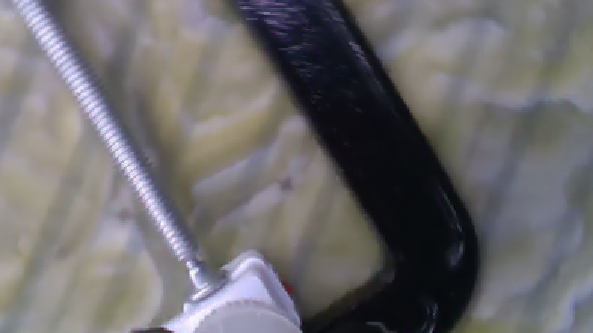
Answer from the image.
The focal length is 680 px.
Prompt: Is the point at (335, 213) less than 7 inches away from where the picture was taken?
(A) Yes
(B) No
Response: B

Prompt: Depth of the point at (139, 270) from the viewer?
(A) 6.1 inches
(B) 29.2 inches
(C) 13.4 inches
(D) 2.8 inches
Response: C

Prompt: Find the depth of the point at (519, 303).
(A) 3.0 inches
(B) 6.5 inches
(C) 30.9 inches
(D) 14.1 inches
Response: D

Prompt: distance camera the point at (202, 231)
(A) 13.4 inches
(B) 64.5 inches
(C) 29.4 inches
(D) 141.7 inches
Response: A

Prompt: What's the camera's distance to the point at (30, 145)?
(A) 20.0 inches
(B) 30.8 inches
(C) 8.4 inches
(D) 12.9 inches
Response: D

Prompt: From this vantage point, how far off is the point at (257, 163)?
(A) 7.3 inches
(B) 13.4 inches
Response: B

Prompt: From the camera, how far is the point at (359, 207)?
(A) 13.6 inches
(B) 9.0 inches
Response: A

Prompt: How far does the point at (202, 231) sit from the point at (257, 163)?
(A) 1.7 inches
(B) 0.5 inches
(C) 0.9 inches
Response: A

